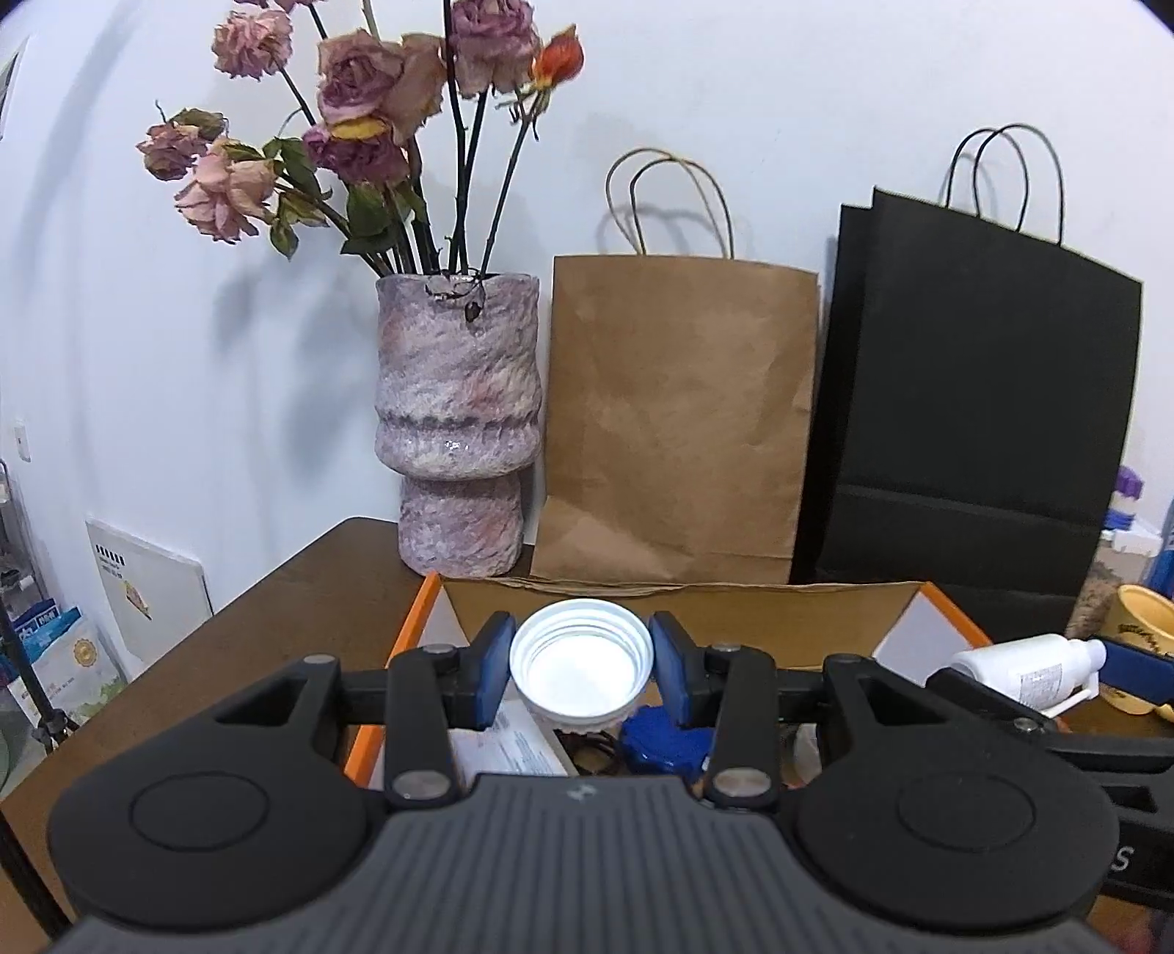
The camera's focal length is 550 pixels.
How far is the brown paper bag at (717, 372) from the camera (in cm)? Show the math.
Real size ≈ 20.3 cm
Opposite edges: (550, 360), (812, 379)
Size in pixels = √((812 - 550)² + (379 - 360)²) = 263 px
Distance = focal length × real size / size in pixels = 550 × 20.3 / 263 = 42.5 cm
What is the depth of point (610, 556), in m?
0.430
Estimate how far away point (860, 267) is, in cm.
30.7
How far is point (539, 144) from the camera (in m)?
0.406
